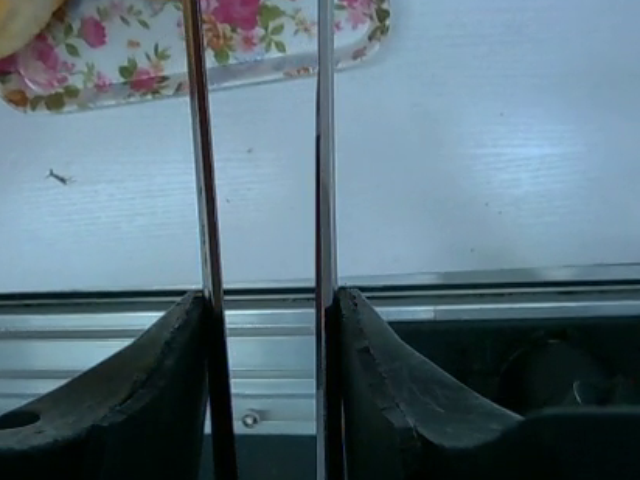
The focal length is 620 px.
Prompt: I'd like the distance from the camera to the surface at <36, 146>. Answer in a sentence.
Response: From the viewpoint of this photo, the surface at <36, 146> is 341 mm away.

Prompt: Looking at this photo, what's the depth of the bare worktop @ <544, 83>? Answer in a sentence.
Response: The z-distance from the camera to the bare worktop @ <544, 83> is 313 mm.

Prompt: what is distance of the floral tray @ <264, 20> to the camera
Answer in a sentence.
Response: Seen from the camera, the floral tray @ <264, 20> lies at a depth of 308 mm.

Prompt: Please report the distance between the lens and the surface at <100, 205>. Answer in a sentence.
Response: The z-distance from the camera to the surface at <100, 205> is 350 mm.

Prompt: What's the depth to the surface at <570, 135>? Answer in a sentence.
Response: Relative to the camera, the surface at <570, 135> sits at a depth of 321 mm.

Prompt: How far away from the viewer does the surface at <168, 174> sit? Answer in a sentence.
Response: From the viewpoint of this photo, the surface at <168, 174> is 341 mm away.

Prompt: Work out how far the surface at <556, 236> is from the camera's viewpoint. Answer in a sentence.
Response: Seen from the camera, the surface at <556, 236> lies at a depth of 340 mm.

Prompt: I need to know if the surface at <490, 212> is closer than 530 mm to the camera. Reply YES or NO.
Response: YES

